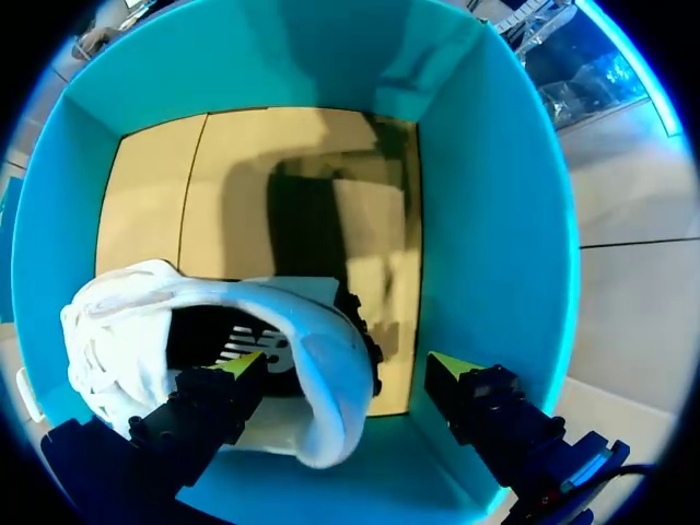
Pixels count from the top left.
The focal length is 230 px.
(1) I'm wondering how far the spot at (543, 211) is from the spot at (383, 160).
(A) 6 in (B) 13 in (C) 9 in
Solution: (A) 6 in
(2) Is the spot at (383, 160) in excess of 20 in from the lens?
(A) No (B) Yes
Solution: (A) No
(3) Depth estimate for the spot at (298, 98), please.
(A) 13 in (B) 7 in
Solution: (B) 7 in
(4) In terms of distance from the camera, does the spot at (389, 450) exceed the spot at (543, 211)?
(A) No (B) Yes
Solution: (B) Yes
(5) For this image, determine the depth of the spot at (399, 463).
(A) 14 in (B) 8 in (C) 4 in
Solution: (C) 4 in
